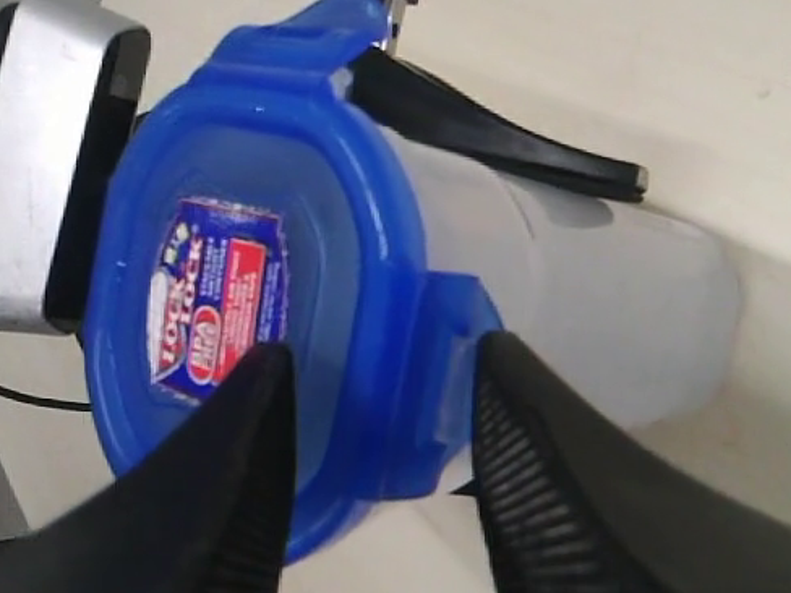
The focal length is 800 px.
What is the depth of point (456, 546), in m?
0.288
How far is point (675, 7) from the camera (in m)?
0.271
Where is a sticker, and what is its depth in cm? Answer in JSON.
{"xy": [218, 292], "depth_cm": 13.7}
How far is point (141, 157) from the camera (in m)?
0.149
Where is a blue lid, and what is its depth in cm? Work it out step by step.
Pixel: (261, 219)
Edges: (190, 80), (351, 523)
Apparent span = sqrt((351 - 190)^2 + (523 - 80)^2) = 471 px
Physical span: about 7.8 cm
Depth = focal length * physical span / apparent span = 800 * 7.8 / 471 = 13.2 cm
